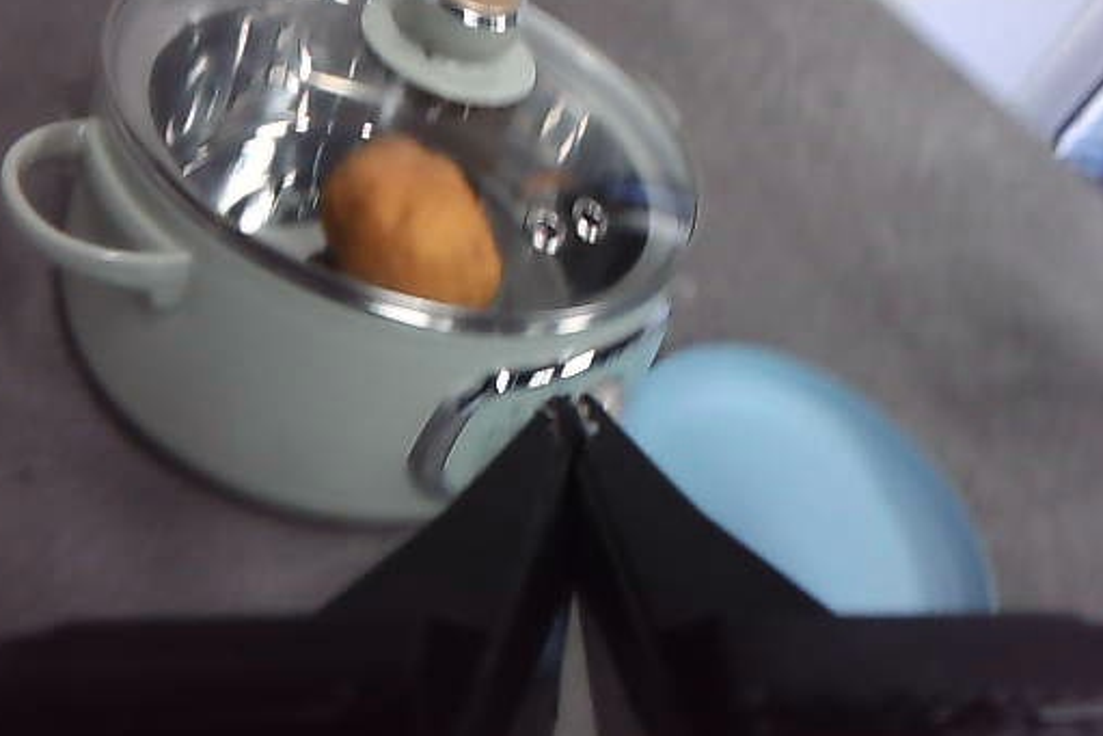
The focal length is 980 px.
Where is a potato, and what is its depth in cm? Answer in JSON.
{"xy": [413, 223], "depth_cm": 39.1}
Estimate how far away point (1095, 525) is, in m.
0.58
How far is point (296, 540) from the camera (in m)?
0.38
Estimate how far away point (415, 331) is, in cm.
30.7
